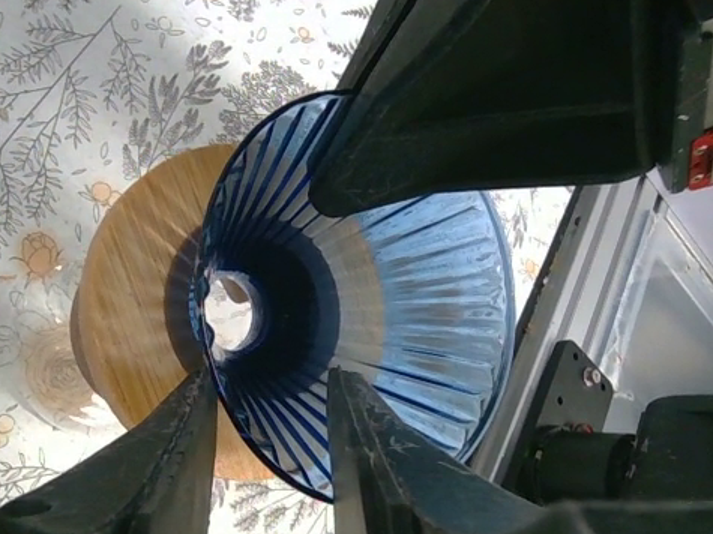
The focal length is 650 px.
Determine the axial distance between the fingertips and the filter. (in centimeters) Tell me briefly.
About 5.7 cm along the axis.

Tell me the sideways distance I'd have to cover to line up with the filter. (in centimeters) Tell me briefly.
Close to 3.0 cm right.

